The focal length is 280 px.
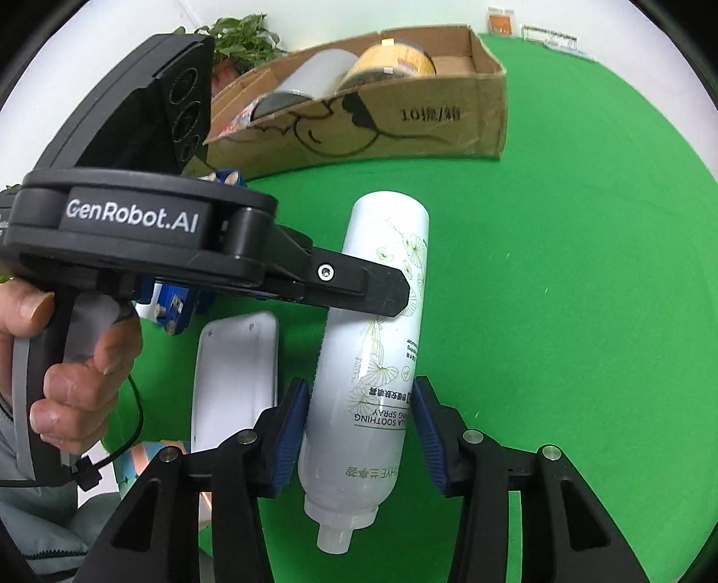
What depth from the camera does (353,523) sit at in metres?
0.093

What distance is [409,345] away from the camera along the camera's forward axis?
11.6cm

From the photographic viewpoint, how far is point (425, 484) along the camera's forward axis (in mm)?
127

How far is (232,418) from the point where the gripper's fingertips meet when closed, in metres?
0.092

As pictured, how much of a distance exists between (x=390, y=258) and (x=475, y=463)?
8.9 centimetres

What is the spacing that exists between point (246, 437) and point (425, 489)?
0.348ft

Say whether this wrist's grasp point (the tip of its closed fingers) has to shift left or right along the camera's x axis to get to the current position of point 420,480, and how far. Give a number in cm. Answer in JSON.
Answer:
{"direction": "right", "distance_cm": 3.6}

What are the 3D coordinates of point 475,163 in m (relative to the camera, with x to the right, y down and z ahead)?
(0.105, -0.123, 0.200)

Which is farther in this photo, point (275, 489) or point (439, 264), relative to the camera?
point (439, 264)

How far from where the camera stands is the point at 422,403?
10.1cm

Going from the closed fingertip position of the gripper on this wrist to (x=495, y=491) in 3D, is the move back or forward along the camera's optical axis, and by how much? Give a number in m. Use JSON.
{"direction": "back", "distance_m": 0.077}

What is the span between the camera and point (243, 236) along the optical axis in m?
0.064

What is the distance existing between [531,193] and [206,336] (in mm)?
279

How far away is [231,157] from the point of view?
0.866 ft

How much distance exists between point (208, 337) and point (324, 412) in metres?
0.135

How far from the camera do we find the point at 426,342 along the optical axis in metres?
0.157

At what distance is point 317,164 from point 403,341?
227 millimetres

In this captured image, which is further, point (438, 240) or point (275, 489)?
point (438, 240)

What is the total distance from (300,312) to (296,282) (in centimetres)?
11.5

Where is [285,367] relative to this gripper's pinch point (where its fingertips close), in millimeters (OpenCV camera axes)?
(-48, 7, 57)

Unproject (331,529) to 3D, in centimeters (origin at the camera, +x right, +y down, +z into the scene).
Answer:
(-0.9, 9.8, 9.3)

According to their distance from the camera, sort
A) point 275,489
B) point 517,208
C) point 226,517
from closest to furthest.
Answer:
point 226,517, point 275,489, point 517,208

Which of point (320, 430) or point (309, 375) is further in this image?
point (309, 375)

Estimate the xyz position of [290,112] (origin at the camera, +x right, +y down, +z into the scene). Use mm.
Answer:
(-56, -174, 202)

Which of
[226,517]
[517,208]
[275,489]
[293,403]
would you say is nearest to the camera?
[226,517]

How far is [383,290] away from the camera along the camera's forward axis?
0.105 m

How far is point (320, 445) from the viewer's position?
0.105 metres
